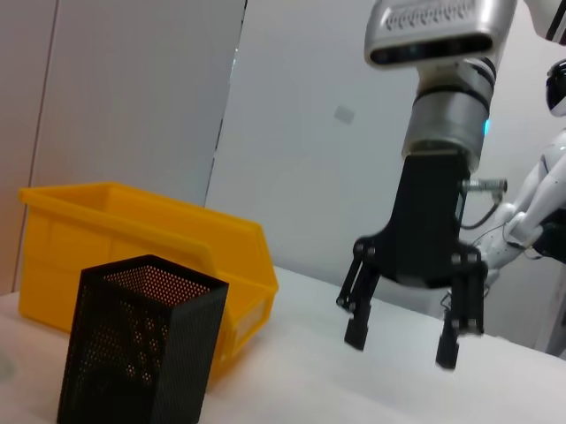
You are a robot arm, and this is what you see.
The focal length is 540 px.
measured depth of the point at (443, 275)	14.4 inches
depth at the point at (158, 312)	12.8 inches
depth order the point at (542, 288) vs the point at (188, 409) - farther	the point at (542, 288)
the point at (310, 36) compared to the point at (169, 289), nearer	the point at (169, 289)
distance from camera to the point at (36, 378)	16.2 inches
